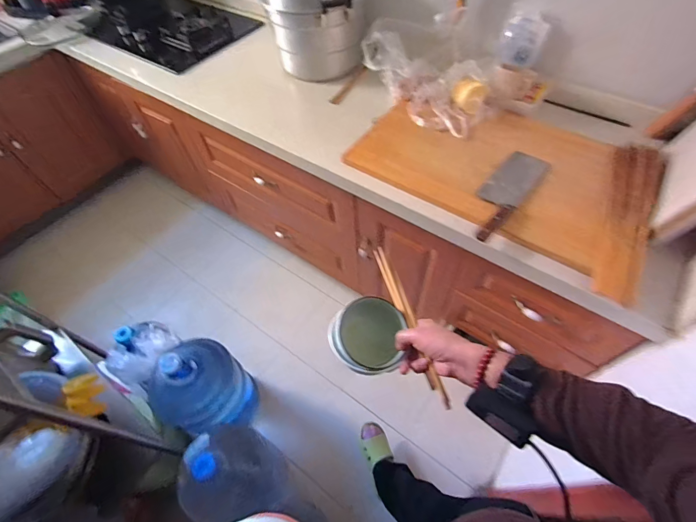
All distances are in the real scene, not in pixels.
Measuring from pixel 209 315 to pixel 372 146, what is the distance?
105.6 centimetres

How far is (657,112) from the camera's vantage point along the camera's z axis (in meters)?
0.888

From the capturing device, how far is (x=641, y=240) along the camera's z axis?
68.4cm

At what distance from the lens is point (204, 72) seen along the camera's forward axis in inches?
47.50

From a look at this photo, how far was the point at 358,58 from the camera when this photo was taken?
1.064 m

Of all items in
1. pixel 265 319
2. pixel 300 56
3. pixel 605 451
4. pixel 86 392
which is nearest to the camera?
pixel 605 451

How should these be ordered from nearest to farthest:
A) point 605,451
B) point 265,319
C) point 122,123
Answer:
point 605,451 → point 265,319 → point 122,123

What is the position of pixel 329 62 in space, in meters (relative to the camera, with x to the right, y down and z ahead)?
(-0.057, -0.608, 1.081)

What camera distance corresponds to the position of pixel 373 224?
99.9cm

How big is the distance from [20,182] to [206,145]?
1.009m

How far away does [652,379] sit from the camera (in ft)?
2.099

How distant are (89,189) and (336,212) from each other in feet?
5.200

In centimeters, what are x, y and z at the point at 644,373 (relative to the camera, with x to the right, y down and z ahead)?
(55.6, 21.1, 66.1)

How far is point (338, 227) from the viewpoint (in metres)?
1.127

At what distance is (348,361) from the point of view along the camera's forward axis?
48.9cm

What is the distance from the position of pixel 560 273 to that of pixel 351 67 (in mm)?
838

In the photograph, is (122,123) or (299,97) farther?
(122,123)

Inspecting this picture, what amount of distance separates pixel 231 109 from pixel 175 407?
971 mm

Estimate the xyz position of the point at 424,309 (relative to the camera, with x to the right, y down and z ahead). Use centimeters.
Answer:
(24.5, 15.6, 113.5)

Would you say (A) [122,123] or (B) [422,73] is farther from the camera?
(A) [122,123]

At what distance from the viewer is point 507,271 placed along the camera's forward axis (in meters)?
0.791

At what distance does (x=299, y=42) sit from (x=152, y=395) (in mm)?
1150

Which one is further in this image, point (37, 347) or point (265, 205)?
point (265, 205)
